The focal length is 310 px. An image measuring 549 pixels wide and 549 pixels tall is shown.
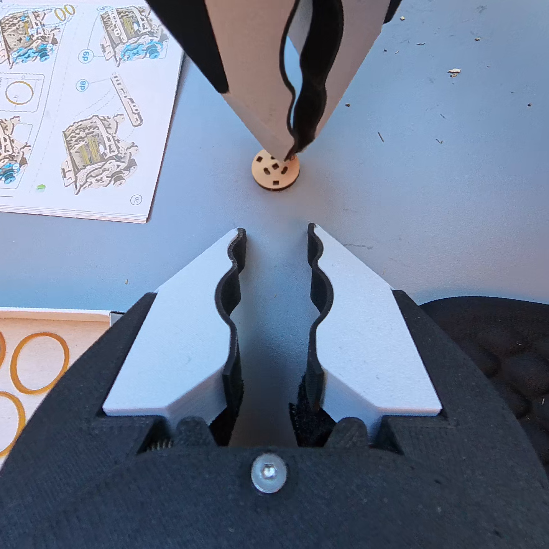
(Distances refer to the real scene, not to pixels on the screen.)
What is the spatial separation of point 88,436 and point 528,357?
0.142 meters

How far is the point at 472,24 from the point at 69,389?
26.2 cm

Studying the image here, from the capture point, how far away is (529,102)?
161mm

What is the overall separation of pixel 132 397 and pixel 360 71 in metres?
0.198

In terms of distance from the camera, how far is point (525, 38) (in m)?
0.170

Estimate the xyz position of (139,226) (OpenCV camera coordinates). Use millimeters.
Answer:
(-71, -26, 163)

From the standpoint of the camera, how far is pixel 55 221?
0.167 m

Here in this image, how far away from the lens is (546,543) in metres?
0.047

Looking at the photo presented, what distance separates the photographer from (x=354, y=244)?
0.152 meters

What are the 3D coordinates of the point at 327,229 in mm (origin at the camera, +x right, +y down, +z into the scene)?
(27, -24, 155)

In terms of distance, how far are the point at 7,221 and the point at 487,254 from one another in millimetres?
249

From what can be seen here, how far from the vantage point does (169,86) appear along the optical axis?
7.09 inches

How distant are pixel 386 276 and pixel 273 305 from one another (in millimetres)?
55

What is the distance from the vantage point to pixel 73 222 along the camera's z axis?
0.166 metres

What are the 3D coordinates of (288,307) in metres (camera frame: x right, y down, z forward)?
(0.007, 0.015, 0.147)

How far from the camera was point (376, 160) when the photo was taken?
16.1 centimetres

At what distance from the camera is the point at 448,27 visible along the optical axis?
17.6cm
